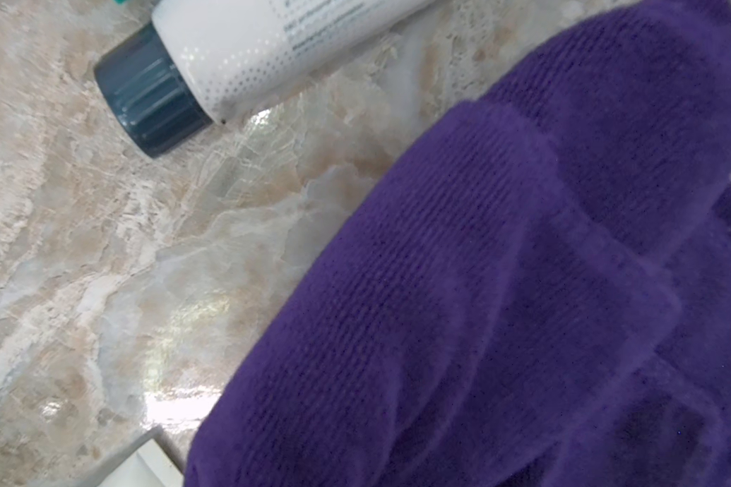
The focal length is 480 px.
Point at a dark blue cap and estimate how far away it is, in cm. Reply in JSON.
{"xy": [144, 87], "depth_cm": 11.3}
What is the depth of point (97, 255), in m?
0.154
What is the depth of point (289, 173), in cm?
14.6
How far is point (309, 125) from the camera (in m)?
0.143
